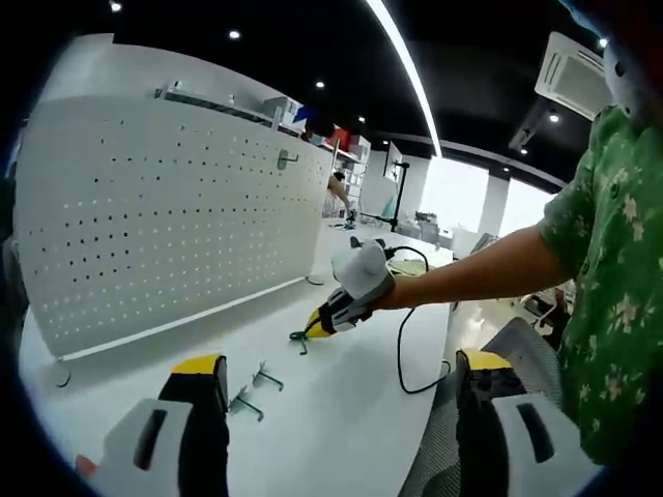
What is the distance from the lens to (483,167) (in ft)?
14.50

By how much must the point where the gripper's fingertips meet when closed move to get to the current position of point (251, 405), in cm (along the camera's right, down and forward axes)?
(-10.9, 14.2, 9.0)

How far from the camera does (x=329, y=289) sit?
61.2 cm

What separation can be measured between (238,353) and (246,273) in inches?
7.30

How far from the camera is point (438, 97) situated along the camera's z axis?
2.61 meters

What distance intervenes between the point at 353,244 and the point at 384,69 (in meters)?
2.93

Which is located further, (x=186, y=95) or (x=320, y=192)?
(x=186, y=95)

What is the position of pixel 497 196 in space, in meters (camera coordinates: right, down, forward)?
(4.039, -1.473, 4.352)

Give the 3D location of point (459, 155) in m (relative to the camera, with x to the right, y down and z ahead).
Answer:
(3.105, -2.531, 4.610)

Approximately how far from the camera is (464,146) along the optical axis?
3.96m

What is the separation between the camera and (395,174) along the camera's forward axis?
7.246ft

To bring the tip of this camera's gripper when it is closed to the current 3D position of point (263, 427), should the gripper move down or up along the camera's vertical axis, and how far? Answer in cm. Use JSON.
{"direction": "down", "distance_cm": 15.7}

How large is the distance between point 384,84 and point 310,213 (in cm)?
342.7

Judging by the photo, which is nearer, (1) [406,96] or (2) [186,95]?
(2) [186,95]

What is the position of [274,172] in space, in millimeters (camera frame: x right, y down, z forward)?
(-134, -169, 417)

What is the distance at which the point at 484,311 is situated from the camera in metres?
2.58

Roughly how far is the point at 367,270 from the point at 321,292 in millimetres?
327

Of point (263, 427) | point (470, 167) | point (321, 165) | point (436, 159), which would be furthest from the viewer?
point (436, 159)

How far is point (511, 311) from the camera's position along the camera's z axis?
2.67m

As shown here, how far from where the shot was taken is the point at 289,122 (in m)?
2.64

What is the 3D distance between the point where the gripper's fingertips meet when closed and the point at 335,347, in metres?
0.28

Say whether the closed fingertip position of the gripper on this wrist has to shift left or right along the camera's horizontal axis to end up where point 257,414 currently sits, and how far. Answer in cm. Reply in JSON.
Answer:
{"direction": "left", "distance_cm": 9.9}

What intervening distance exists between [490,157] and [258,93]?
493.4cm

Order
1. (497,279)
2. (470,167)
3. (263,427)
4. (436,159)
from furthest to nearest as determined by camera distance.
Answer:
(436,159)
(470,167)
(497,279)
(263,427)

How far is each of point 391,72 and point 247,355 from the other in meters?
3.52

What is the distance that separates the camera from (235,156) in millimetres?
326

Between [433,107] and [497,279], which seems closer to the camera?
[497,279]
